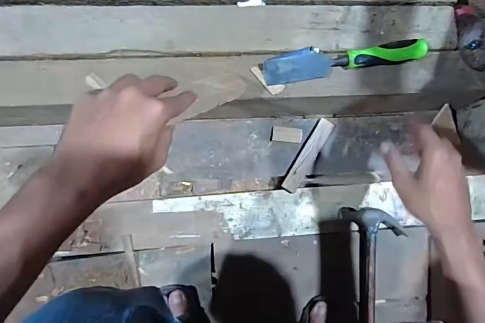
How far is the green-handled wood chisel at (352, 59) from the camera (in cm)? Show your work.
Opposite edges: (261, 73), (427, 42)
Real size ≈ 26.3 cm
Size in the image = sqrt((427 - 261)^2 + (73 - 42)^2) = 169 px
Focal length ≈ 350 px
Distance from the camera = focal length * real size / size in the image = 350 * 26.3 / 169 = 54.5 cm
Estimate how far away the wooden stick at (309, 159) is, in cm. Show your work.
Opposite edges: (329, 120), (287, 192)
Real size ≈ 15.6 cm
Size in the image = sqrt((329 - 287)^2 + (192 - 120)^2) = 83 px
Distance from the camera = focal length * real size / size in the image = 350 * 15.6 / 83 = 65.8 cm
